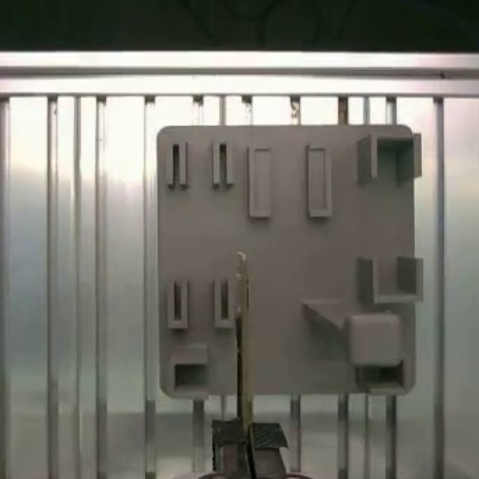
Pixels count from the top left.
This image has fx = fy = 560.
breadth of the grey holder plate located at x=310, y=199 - 20.0 cm
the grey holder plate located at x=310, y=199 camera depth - 43.8 cm
